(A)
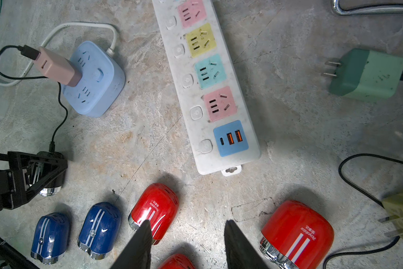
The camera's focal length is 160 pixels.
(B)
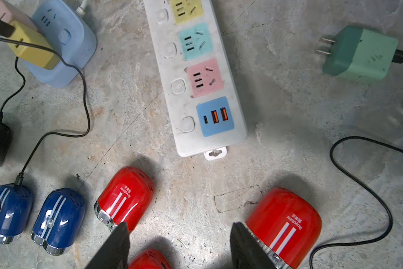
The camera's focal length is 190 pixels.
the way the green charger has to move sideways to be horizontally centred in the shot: left.
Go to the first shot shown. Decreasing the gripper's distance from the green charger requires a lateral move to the right.
